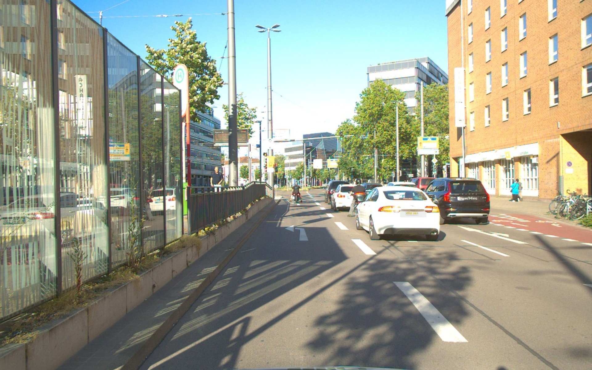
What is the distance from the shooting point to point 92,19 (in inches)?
205

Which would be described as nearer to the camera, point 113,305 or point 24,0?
point 24,0

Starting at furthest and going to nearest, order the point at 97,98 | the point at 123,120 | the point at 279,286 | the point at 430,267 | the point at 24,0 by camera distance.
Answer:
the point at 430,267 > the point at 279,286 > the point at 123,120 > the point at 97,98 > the point at 24,0

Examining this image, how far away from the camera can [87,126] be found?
504cm

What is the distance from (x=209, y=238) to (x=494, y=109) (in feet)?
128

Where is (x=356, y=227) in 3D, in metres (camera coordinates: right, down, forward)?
(1.99, 1.53, 17.82)

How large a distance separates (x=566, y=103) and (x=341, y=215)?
60.0ft

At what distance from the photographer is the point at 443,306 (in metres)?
6.33

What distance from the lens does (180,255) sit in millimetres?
7702

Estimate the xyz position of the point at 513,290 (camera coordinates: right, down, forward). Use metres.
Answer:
(3.15, 1.53, 7.37)

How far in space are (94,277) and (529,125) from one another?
37.6m

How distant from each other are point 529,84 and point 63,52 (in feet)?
125

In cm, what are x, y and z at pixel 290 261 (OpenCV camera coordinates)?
(-20, 150, 985)

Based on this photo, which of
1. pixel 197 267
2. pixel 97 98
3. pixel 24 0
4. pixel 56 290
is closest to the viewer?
pixel 24 0

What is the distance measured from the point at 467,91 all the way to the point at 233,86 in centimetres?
3751

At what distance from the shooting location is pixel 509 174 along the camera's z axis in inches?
1632

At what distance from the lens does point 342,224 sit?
1849cm

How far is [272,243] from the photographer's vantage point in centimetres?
1286

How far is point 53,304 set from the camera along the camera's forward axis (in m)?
4.19

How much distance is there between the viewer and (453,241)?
13.5 meters

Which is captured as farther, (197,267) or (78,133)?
(197,267)

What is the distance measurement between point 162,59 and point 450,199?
11053 mm

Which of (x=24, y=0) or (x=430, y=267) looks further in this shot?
(x=430, y=267)
